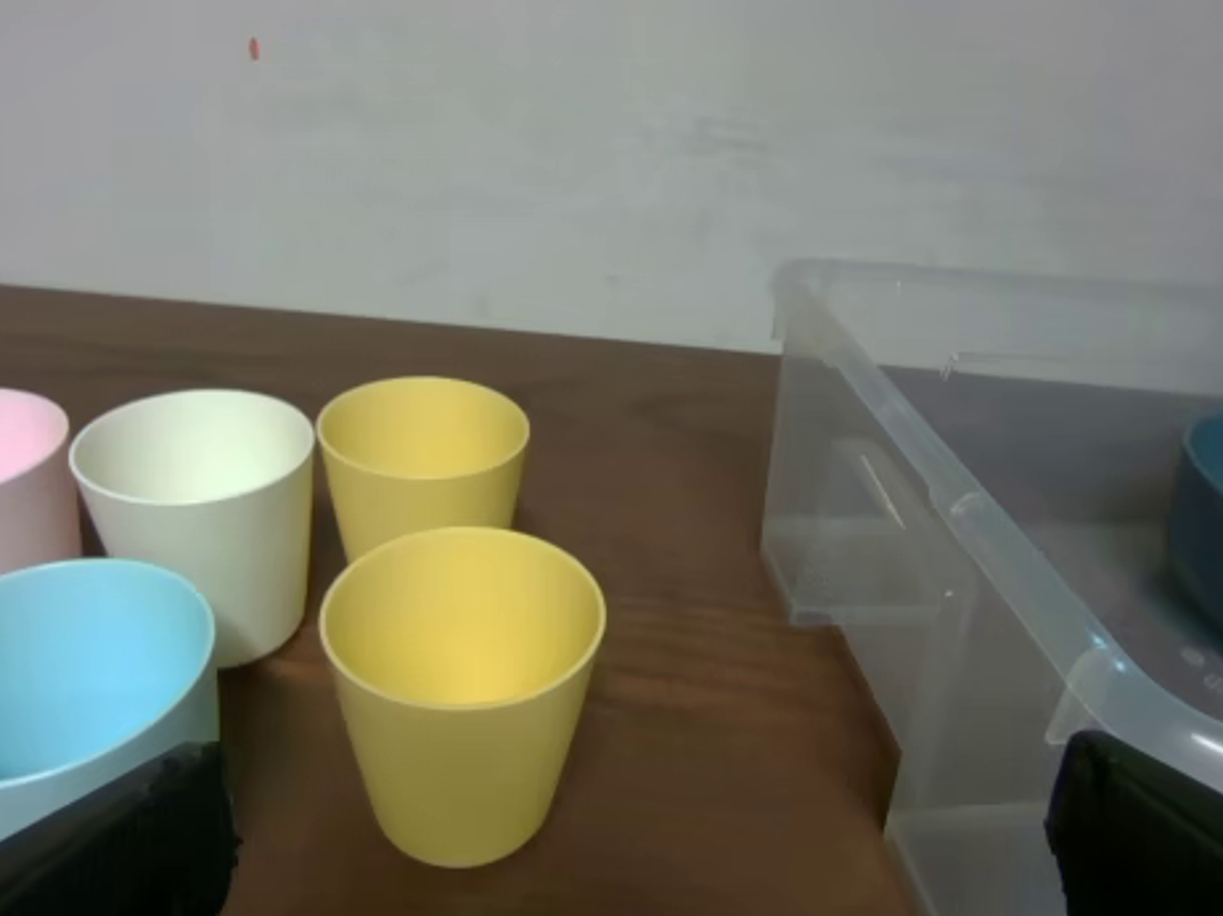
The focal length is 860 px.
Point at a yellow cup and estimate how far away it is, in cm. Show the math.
Position in the image: (464, 612)
Edge pixels: (397, 843), (488, 530)
Span in pixels = sqrt((488 - 397)**2 + (843 - 530)**2) = 326 px
Real span ~ 9.7 cm
Depth = focal length * real span / span in pixels = 860 * 9.7 / 326 = 25.6 cm
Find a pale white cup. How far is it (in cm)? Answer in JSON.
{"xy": [191, 459], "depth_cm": 32.5}
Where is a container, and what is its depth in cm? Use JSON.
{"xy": [994, 395], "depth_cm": 40.8}
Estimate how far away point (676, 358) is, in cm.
59.4
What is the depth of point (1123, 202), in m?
0.561
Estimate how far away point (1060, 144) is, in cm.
54.1
